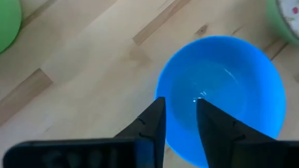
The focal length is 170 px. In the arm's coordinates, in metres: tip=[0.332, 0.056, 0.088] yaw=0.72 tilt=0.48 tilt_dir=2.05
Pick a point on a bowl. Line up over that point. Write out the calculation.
Bowl: pixel (235, 84)
Where the gripper would land: (168, 100)
Error right in the image ≈ 0.075 m
Error up in the image ≈ 0.018 m
Image right, in the arm's axes = (cos(yaw), sin(yaw)) = (cos(0.72), sin(0.72)) = (0.752, 0.659)
Image up, in the arm's axes = (-sin(yaw), cos(yaw)) = (-0.659, 0.752)
Move = error right · image right + error up · image up = 0.075 · (0.752, 0.659) + 0.018 · (-0.659, 0.752) = (0.045, 0.063) m
New position = tip + move = (0.332, 0.056) + (0.045, 0.063) = (0.377, 0.119) m
Length of the move = √(0.045² + 0.063²) = 0.077 m
Already lined up (within 0.02 m)? 0.077 ≥ 0.02, so no
